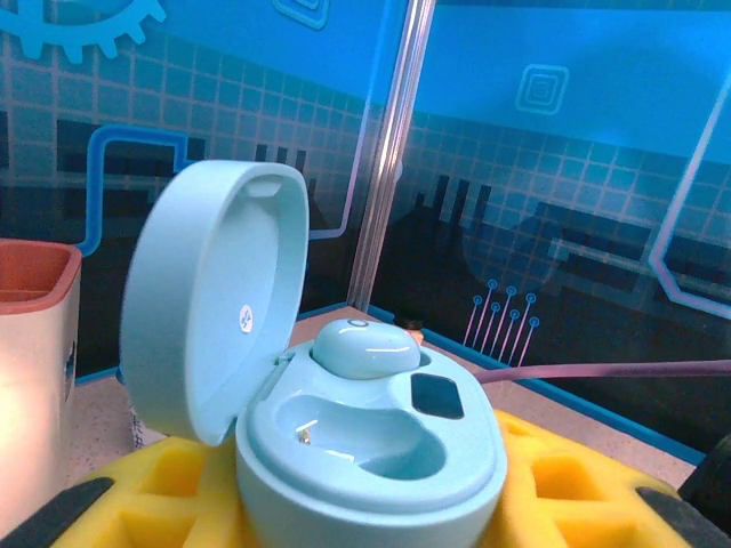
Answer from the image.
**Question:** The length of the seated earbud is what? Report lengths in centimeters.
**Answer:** around 2.0 cm

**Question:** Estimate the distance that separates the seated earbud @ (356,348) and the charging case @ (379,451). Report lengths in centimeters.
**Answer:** around 1.9 cm

